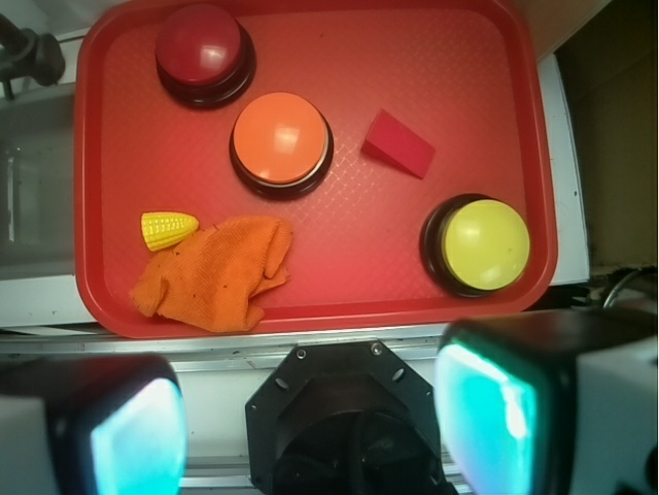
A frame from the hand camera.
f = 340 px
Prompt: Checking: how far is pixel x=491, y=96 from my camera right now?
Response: Maybe 30.7 centimeters.

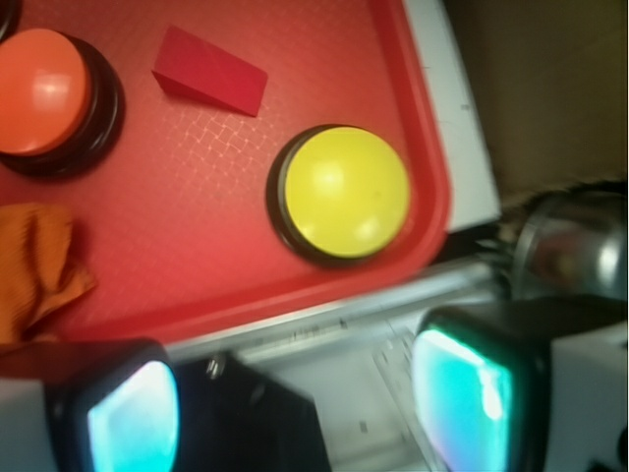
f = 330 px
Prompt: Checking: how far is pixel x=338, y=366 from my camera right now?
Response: Maybe 21.8 centimeters.

